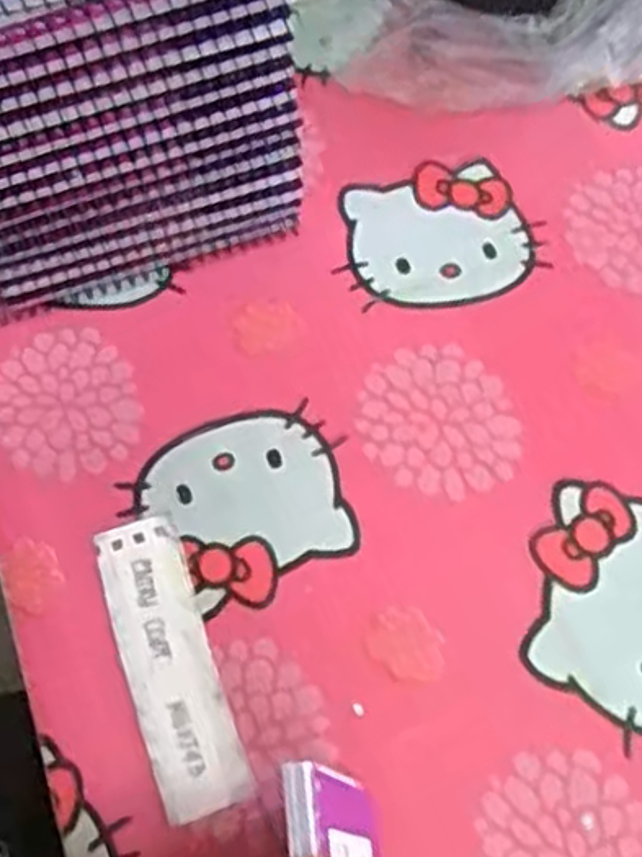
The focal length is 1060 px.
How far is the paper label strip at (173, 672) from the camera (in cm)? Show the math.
Endpoints: (124, 523), (215, 816)
Actual size ≈ 11.2 cm
Size in the image = √((215 − 124)² + (816 − 523)²) = 307 px
Distance = focal length × actual size / size in the image = 1060 × 11.2 / 307 = 38.7 cm
